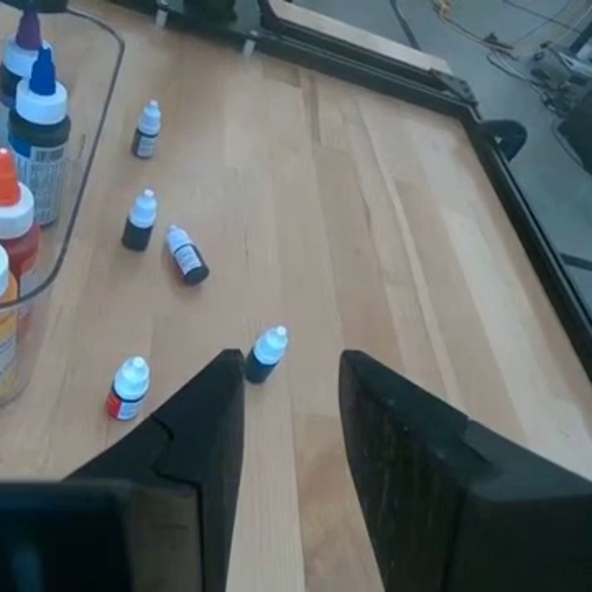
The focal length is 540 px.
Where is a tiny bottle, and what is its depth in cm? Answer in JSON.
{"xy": [143, 212], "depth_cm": 35.6}
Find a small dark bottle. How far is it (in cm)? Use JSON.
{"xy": [194, 270], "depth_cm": 36.3}
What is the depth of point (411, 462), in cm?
7.2
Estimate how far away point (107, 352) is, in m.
0.317
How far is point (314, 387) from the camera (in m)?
0.353
